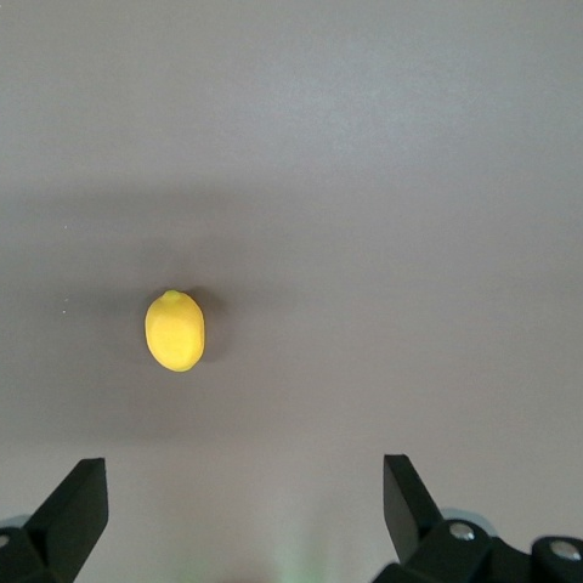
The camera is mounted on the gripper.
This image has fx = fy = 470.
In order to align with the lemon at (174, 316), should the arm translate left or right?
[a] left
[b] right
a
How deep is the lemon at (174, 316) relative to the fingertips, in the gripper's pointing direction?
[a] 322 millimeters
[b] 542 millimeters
a
